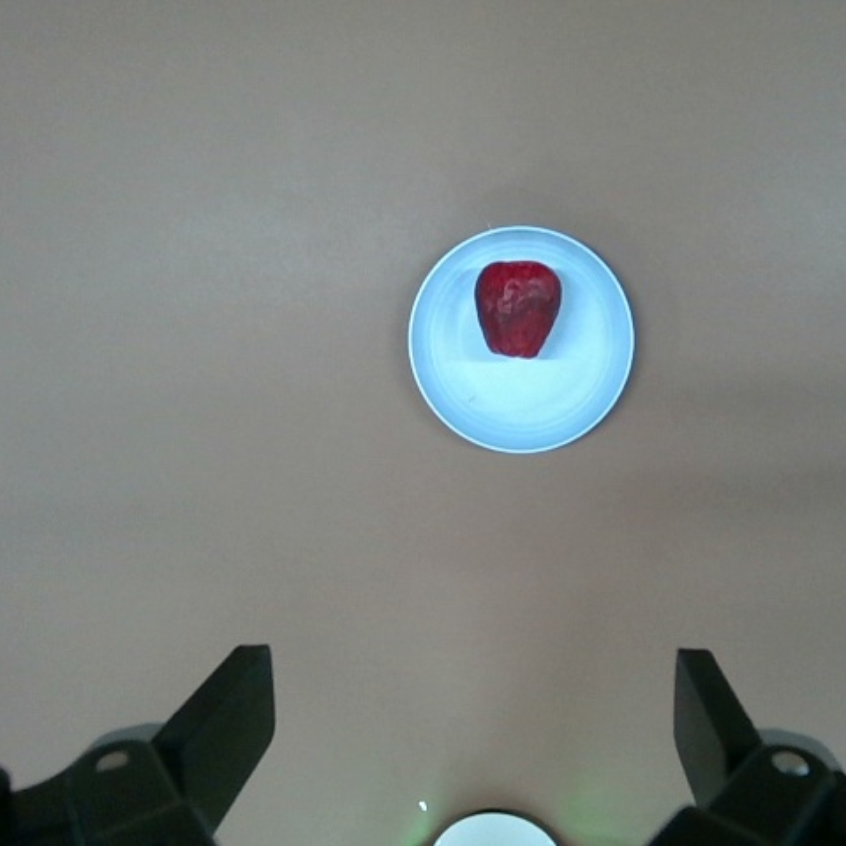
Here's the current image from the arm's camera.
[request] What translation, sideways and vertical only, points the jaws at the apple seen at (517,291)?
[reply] 0.010 m to the right and 0.140 m up to line up with the apple seen at (517,291).
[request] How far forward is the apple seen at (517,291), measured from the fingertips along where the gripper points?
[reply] About 0.400 m, forward only.
